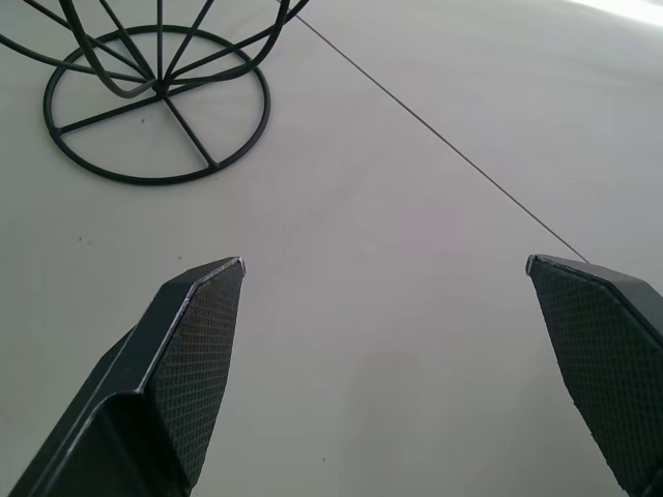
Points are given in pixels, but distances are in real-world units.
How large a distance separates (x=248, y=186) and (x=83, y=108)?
10.4cm

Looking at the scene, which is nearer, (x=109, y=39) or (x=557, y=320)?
(x=557, y=320)

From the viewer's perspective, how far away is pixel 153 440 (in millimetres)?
60

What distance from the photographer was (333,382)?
16.1 centimetres

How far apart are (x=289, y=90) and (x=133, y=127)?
3.70 inches

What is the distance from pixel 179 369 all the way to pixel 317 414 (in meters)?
0.10

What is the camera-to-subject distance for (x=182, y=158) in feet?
0.71

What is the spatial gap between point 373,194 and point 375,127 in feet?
0.17

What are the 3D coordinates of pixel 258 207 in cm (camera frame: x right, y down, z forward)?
(-3.4, -2.0, 20.4)

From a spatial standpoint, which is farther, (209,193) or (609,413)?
(209,193)

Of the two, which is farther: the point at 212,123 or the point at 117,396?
the point at 212,123

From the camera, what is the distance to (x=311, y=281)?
0.19 m

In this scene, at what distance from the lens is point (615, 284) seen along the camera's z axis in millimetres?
73

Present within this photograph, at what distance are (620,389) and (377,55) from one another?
26.9 cm

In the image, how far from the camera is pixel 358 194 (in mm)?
218

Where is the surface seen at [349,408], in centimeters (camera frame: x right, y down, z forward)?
(0.9, 6.2, 15.7)

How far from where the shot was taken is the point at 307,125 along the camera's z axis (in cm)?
23.8

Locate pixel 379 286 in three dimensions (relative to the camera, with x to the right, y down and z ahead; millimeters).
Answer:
(25, 18, 189)

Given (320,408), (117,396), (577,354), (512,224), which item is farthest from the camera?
(512,224)

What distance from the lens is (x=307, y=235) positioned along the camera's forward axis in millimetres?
199

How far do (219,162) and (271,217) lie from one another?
45mm

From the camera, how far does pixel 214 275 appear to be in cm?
8.3

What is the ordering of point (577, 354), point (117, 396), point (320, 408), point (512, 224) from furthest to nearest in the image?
1. point (512, 224)
2. point (320, 408)
3. point (577, 354)
4. point (117, 396)
